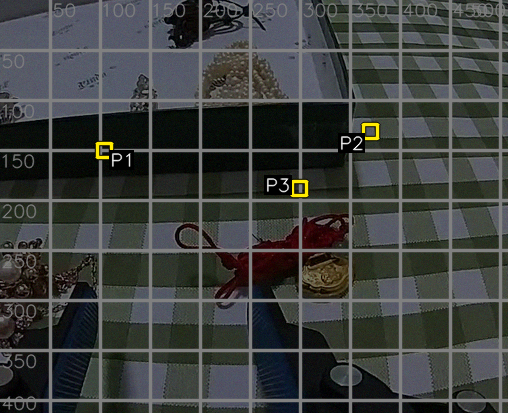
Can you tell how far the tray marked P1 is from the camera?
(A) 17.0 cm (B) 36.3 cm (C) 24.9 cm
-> A
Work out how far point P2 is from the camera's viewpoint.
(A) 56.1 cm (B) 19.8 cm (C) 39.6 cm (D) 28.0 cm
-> B
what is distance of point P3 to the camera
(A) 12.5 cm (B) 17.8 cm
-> B
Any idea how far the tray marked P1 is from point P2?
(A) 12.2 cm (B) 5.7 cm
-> A
